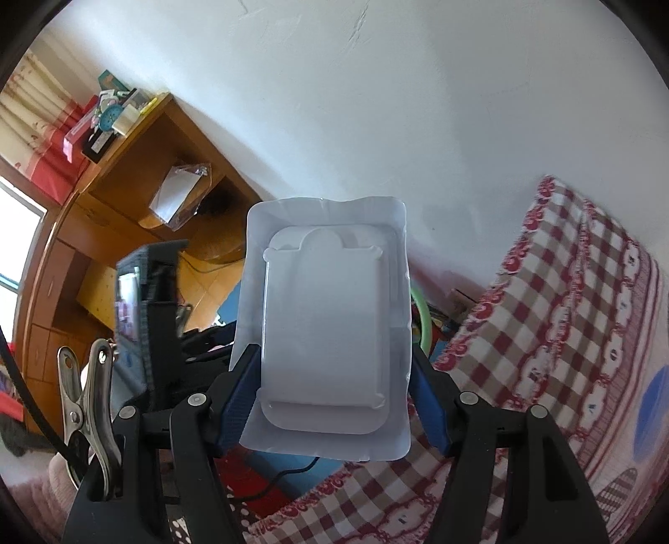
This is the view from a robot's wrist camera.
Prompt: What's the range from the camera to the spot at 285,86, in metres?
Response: ~0.265 m.

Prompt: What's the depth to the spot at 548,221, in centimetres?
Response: ~13.6 cm.

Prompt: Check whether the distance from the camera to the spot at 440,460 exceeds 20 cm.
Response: No.

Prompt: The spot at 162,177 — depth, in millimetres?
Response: ~891 mm.

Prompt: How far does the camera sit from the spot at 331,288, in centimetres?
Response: ~10.6 cm.

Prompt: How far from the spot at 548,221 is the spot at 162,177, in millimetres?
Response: ~1266 mm.

